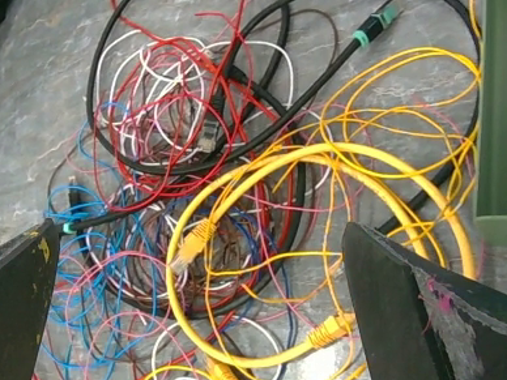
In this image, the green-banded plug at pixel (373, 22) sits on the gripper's right.
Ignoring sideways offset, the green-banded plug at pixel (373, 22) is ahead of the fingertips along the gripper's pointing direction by 22.6 centimetres.
